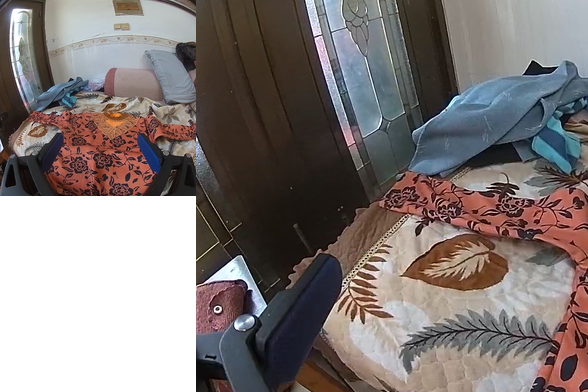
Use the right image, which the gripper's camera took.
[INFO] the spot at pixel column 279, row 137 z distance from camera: 0.825 metres
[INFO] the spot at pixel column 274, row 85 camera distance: 0.771 metres
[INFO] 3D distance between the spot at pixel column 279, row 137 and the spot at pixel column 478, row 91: 0.553 metres
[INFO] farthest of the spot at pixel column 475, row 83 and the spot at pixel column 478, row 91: the spot at pixel column 475, row 83
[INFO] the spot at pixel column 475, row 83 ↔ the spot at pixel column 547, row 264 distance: 1.068 metres
